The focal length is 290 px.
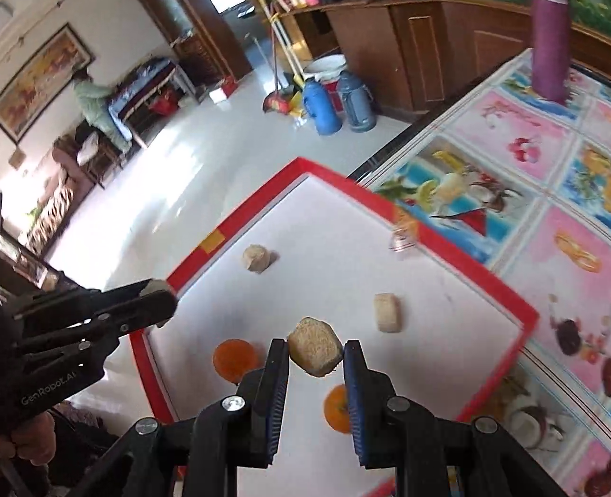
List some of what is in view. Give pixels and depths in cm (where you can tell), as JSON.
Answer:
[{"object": "fruit-patterned cloth", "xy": [581, 245]}, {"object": "red-rimmed white tray", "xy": [500, 298], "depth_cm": 16.6}]

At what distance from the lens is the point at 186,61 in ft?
11.10

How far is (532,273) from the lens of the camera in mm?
183

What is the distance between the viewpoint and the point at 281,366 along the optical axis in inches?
3.84

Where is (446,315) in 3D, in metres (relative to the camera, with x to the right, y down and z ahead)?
(0.099, 0.046, 0.185)

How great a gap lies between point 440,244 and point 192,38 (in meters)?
4.02

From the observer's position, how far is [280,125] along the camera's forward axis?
6.407ft

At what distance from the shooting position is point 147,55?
3412 millimetres

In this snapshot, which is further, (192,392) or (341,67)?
(341,67)

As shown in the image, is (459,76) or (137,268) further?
(137,268)

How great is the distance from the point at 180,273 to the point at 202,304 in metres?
0.04

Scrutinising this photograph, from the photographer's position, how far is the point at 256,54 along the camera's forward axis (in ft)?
10.85

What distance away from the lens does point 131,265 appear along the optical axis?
69.56 inches

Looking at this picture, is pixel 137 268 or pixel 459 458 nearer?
pixel 459 458

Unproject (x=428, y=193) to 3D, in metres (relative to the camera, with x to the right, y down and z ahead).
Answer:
(0.113, -0.053, 0.254)

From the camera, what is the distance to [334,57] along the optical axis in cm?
158.6

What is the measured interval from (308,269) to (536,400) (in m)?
0.21

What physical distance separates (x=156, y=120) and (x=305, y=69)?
9.473ft
